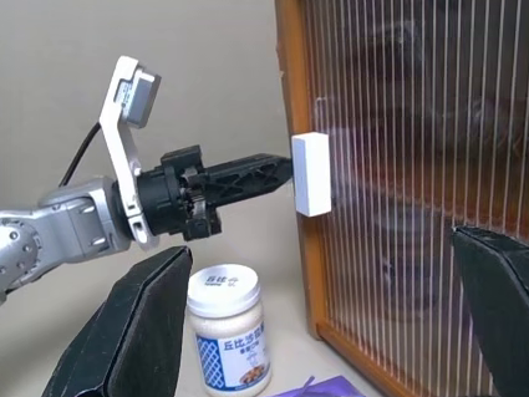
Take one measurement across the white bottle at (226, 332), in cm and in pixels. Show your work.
Physical size: about 4.8 cm
Endpoints: (195, 337), (263, 328)
Size in pixels = sqrt((263 - 195)^2 + (337 - 328)^2) = 69 px
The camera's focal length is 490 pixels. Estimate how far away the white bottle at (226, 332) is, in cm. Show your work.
Depth = focal length * physical size / size in pixels = 490 * 4.8 / 69 = 34.1 cm
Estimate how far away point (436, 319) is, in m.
0.281
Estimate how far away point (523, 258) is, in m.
0.086
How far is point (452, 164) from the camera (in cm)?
23.9
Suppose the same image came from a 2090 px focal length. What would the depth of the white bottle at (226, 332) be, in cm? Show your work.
Depth = focal length * physical size / size in pixels = 2090 * 4.8 / 69 = 145.4 cm
